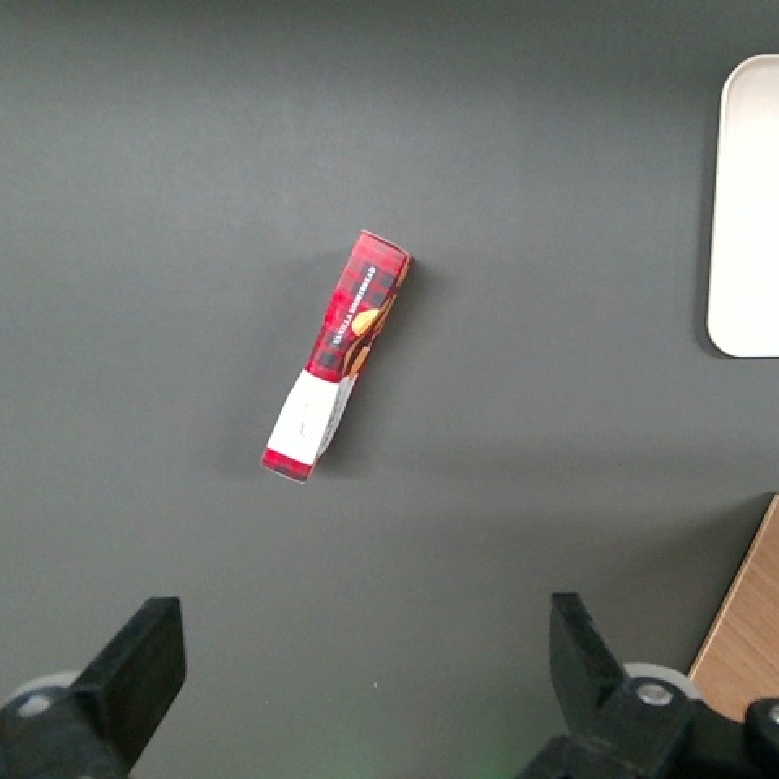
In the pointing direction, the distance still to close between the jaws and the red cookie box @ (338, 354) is 0.349 m.
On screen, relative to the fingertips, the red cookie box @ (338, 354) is higher.
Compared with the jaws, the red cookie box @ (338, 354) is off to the left.
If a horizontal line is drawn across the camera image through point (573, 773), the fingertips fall above it.
